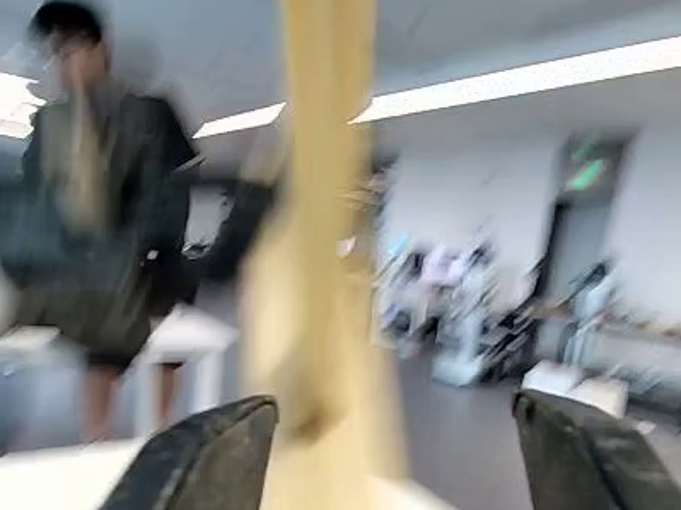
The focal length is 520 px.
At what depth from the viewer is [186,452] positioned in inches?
2.79

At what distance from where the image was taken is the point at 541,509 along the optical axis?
7.7 centimetres

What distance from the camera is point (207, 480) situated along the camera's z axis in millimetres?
70

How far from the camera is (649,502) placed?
53 mm

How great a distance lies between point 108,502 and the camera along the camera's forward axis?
6.3 centimetres

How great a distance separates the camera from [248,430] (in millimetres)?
85
